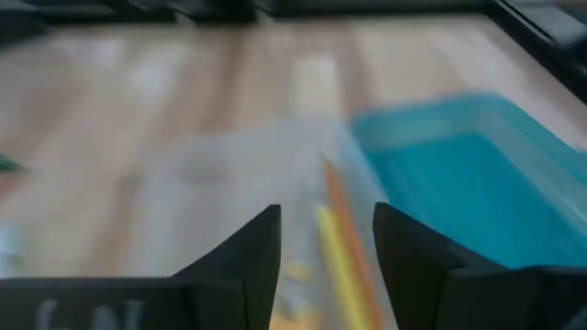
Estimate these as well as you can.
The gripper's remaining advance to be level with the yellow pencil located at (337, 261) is 2 inches.
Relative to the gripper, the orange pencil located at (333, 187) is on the right.
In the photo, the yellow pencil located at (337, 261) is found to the right of the gripper.
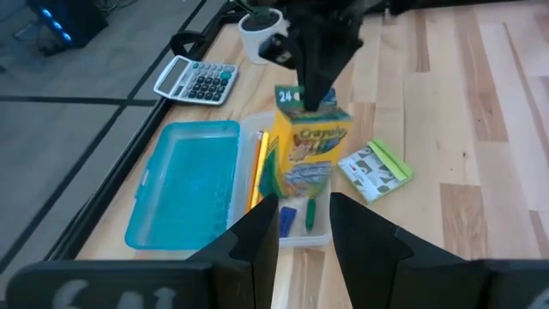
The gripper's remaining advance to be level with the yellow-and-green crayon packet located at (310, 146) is 7 inches.
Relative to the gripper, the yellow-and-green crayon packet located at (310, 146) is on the right.
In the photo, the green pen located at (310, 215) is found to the right of the gripper.
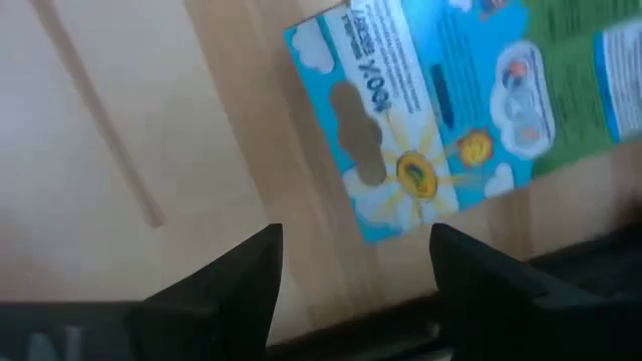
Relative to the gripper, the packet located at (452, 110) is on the right.
